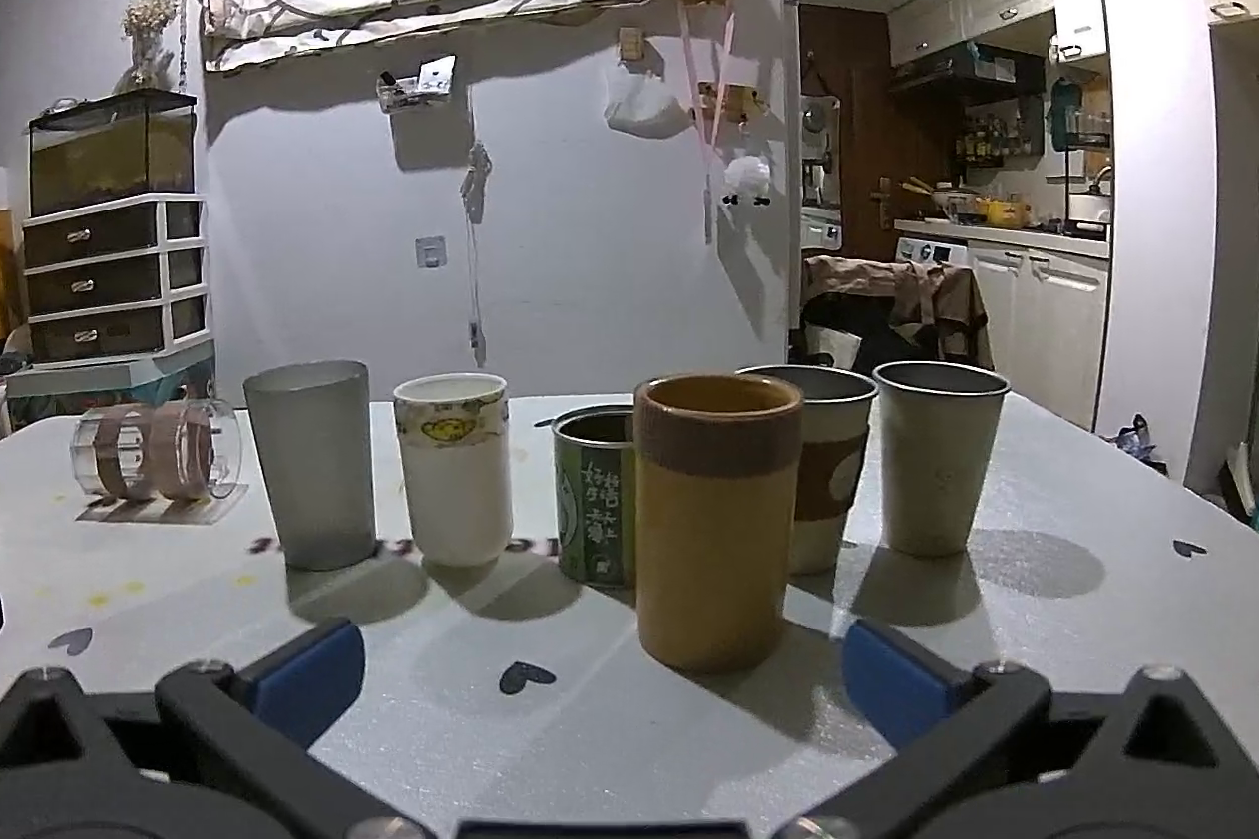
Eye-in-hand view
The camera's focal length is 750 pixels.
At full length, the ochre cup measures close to 134 millimeters.
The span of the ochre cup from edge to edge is 66 millimeters.
